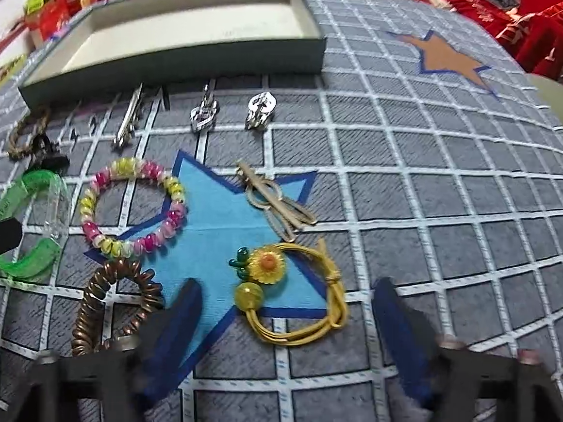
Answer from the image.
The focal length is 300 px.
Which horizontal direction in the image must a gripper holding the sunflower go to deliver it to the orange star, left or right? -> right
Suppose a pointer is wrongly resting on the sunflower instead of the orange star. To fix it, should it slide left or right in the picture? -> right
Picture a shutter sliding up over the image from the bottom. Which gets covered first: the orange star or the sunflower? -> the sunflower
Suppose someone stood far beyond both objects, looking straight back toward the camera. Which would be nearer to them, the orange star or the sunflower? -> the orange star
